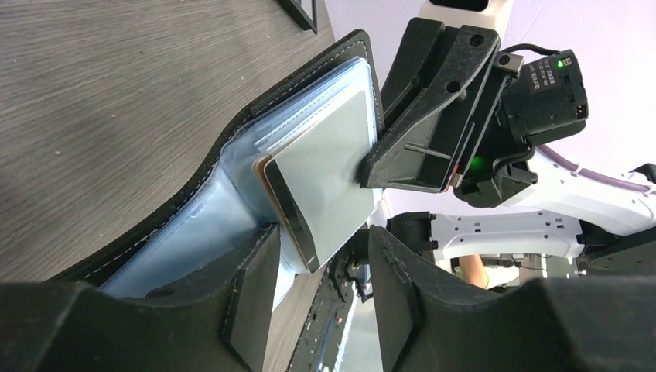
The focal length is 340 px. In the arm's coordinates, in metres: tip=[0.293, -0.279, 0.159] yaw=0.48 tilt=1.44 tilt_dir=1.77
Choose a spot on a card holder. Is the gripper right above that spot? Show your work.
Card holder: pixel (99, 266)
Where the gripper would land: (313, 228)
Offset right in the image ≈ -0.074 m
Offset up in the image ≈ -0.026 m
Image right, in the arm's axes = (cos(yaw), sin(yaw)) = (cos(0.48), sin(0.48)) = (0.887, 0.462)
Image up, in the arm's axes = (-sin(yaw), cos(yaw)) = (-0.462, 0.887)
Move = offset right * image right + offset up * image up = -0.074 * (0.887, 0.462) + (-0.026) * (-0.462, 0.887) = (-0.054, -0.057) m
Target = tip + move = (0.293, -0.279) + (-0.054, -0.057) = (0.239, -0.336) m
Length of the move = sqrt((-0.054)^2 + (-0.057)^2) = 0.079 m
Lined up (within 0.02 m)? 0.079 >= 0.02, so no
